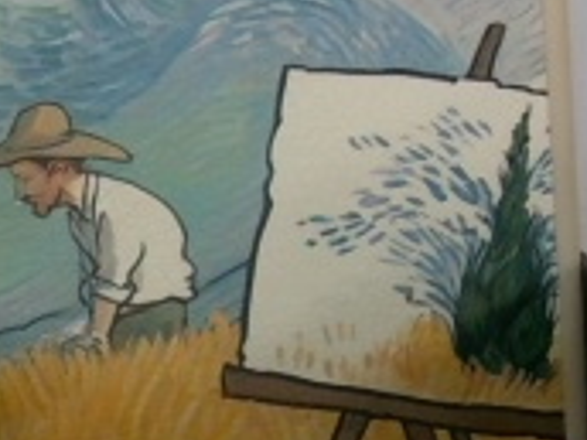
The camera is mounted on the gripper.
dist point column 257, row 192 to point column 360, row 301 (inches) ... 0.7
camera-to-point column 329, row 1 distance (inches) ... 3.5
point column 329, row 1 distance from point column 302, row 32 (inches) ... 0.2
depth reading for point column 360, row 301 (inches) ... 3.3
